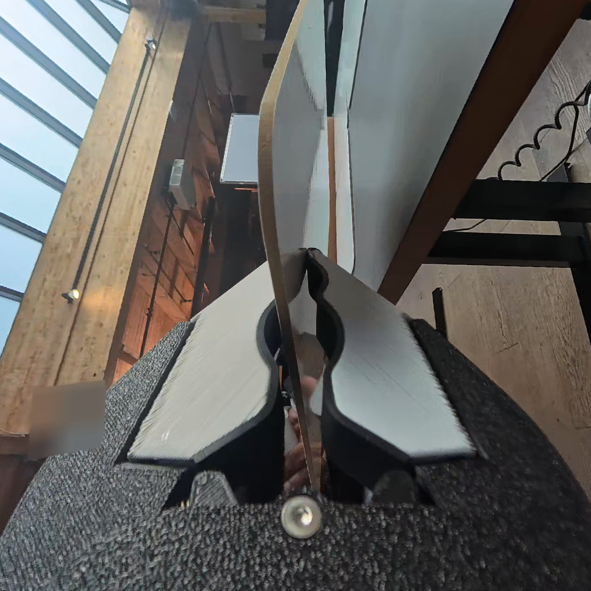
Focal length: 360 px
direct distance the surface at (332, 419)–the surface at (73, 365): 182.7 inches
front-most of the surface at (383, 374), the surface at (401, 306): The surface at (383, 374)
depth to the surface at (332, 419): 2.8 inches
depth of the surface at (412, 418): 2.8 inches
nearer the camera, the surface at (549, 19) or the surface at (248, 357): The surface at (248, 357)
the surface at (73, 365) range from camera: 156.6 inches
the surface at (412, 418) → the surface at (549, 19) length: 7.4 inches
